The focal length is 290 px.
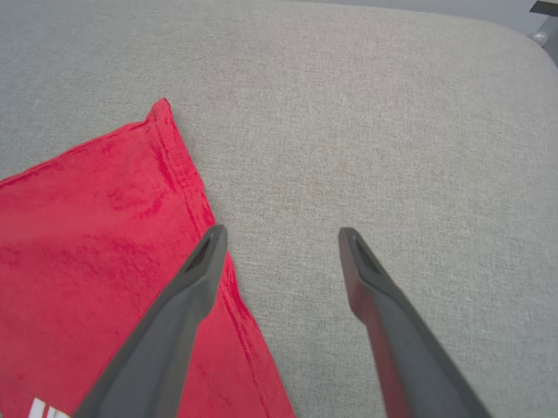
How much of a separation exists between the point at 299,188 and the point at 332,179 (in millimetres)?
30

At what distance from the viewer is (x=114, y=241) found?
22.1cm

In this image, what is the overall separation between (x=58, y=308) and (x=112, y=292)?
41 millimetres

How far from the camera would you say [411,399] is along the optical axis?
56 millimetres

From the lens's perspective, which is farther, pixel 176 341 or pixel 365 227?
pixel 365 227

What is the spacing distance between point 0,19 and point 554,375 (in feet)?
2.242

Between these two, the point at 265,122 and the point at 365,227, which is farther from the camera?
the point at 265,122

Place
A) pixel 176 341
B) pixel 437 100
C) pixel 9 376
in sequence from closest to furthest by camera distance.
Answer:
1. pixel 176 341
2. pixel 9 376
3. pixel 437 100

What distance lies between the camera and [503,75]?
30.1 centimetres

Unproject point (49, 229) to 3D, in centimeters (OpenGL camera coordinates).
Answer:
(-18.7, -1.7, -22.3)

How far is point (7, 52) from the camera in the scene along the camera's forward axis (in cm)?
30.9

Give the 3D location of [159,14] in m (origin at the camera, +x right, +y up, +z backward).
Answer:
(-0.144, 0.235, -0.334)

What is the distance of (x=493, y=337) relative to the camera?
20.5 centimetres

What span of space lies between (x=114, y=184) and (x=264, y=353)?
0.183 m

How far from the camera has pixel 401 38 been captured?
1.044ft

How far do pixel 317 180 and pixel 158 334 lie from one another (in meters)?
0.197

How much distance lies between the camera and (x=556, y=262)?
0.743 ft

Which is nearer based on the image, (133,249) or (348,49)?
(133,249)

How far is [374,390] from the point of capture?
0.648 ft

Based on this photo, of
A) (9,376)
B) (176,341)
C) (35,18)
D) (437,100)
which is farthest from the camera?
(35,18)

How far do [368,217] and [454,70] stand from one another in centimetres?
20.1

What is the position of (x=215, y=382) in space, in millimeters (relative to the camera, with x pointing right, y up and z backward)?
(-44, -120, -195)

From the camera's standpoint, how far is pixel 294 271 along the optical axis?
22.0cm
